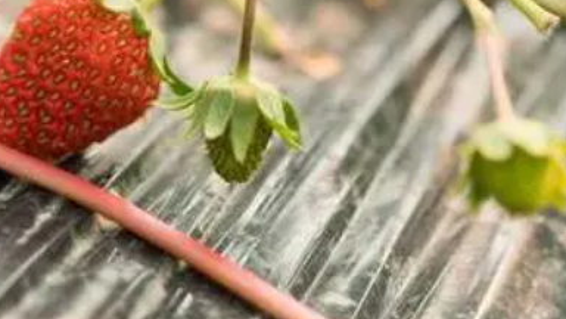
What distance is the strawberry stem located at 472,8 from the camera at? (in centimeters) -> 43.3 cm
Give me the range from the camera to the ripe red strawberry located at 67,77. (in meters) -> 0.453 m
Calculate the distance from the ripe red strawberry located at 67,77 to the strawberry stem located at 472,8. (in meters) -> 0.074 m
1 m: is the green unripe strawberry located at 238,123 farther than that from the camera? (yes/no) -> No
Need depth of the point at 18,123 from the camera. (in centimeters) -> 45.9 cm
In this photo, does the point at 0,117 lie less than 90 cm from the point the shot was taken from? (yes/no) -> Yes
